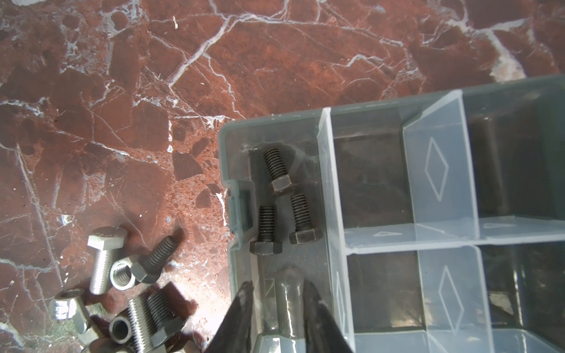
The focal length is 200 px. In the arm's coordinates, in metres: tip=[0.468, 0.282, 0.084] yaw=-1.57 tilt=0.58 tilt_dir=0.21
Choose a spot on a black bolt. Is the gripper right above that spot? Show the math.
Black bolt: at (303, 221)
Where the gripper would land: (284, 252)
Gap right in the picture ~ 0.016 m
Gap up in the picture ~ 0.026 m
Picture right, in the arm's axes = (cos(yaw), sin(yaw)) = (cos(-1.57), sin(-1.57)) = (0.001, -1.000)
Picture up, in the arm's axes = (-sin(yaw), cos(yaw)) = (1.000, 0.001)
Move = gap right * picture right + gap up * picture up = 0.016 * (0.001, -1.000) + 0.026 * (1.000, 0.001) = (0.026, -0.016) m
New position = tip + move = (0.468, 0.282) + (0.026, -0.016) = (0.494, 0.266) m
Length of the move = sqrt(0.026**2 + (-0.016)**2) = 0.031 m
Lined up (within 0.02 m)? 0.031 >= 0.02, so no
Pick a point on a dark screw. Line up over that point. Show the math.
Dark screw: at (265, 246)
Where the gripper would land: (284, 252)
Gap right in the picture ~ -0.011 m
Gap up in the picture ~ 0.009 m
Picture right, in the arm's axes = (cos(yaw), sin(yaw)) = (cos(-1.57), sin(-1.57)) = (0.001, -1.000)
Picture up, in the arm's axes = (-sin(yaw), cos(yaw)) = (1.000, 0.001)
Move = gap right * picture right + gap up * picture up = -0.011 * (0.001, -1.000) + 0.009 * (1.000, 0.001) = (0.009, 0.011) m
New position = tip + move = (0.468, 0.282) + (0.009, 0.011) = (0.477, 0.293) m
Length of the move = sqrt(0.009**2 + 0.011**2) = 0.014 m
Lined up already (within 0.02 m)? 0.014 < 0.02, so yes
